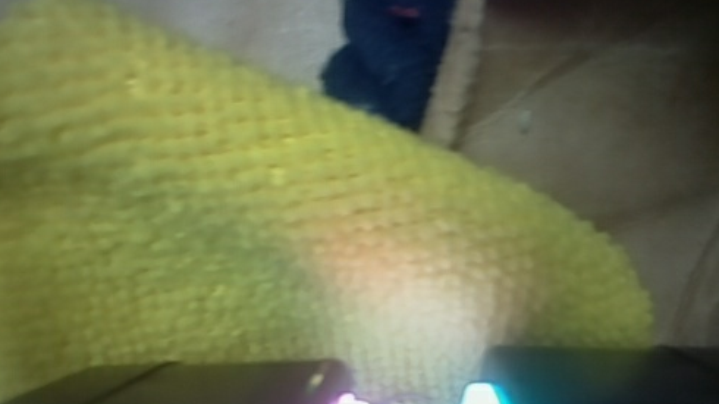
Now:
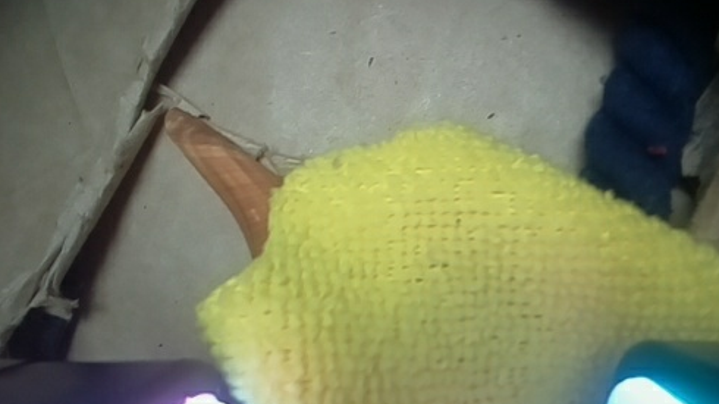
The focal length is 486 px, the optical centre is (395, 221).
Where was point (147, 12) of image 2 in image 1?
out of view
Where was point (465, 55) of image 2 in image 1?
out of view
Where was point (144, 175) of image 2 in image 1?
out of view
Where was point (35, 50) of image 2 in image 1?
out of view
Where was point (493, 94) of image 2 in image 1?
out of view
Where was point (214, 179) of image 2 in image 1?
out of view
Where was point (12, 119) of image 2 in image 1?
out of view
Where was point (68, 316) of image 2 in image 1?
out of view
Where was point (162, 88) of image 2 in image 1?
out of view
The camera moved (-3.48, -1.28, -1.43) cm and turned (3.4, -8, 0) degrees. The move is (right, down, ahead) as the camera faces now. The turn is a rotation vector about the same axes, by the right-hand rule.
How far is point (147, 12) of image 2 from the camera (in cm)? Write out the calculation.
Match in image 1: out of view, so can't triangulate
Depth ≈ 11.3 cm
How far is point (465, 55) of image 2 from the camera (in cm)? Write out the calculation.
Match in image 1: out of view, so can't triangulate
Depth ≈ 10.5 cm
